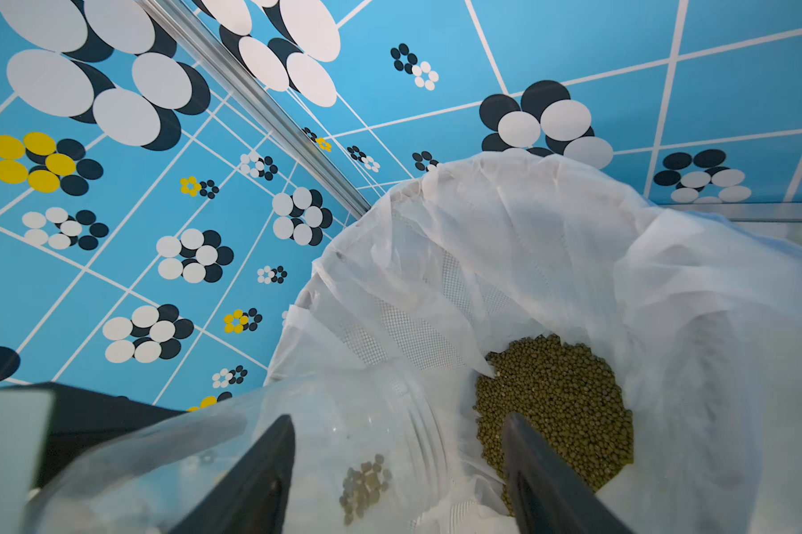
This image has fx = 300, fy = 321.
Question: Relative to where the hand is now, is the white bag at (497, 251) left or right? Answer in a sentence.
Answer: Measured against the claw, the white bag at (497, 251) lies right.

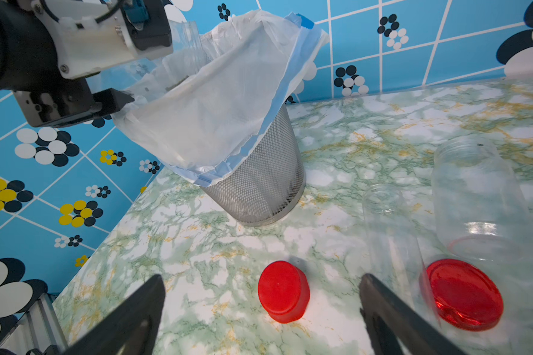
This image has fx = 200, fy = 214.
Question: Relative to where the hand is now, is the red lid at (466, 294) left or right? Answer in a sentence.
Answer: Measured against the claw, the red lid at (466, 294) lies right.

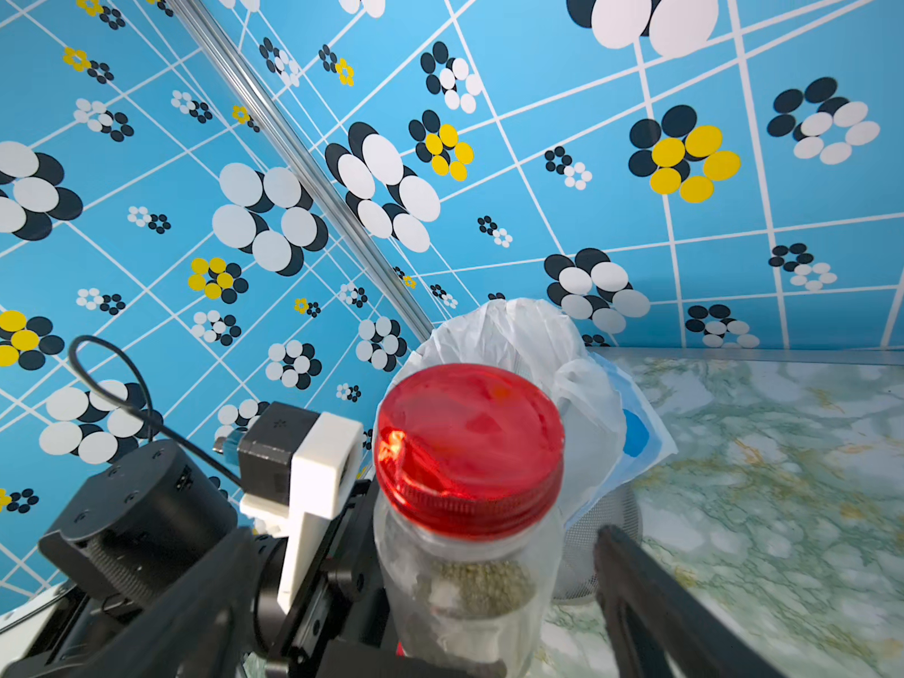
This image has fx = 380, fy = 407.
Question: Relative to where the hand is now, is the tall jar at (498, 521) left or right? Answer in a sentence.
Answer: Measured against the claw, the tall jar at (498, 521) lies right.

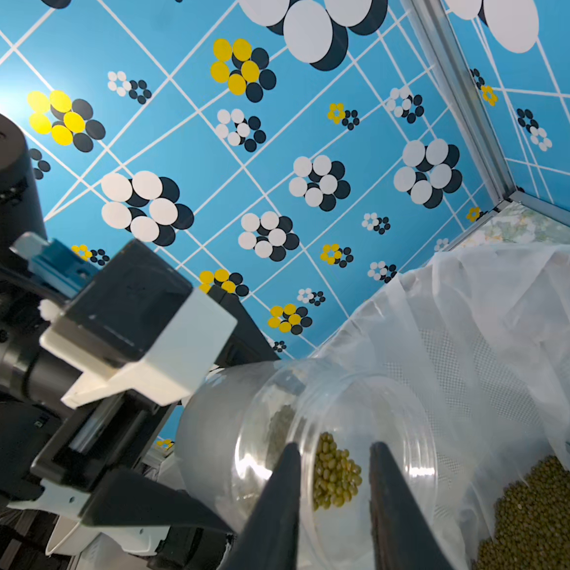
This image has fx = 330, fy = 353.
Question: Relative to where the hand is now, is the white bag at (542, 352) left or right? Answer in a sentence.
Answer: Measured against the claw, the white bag at (542, 352) lies right.

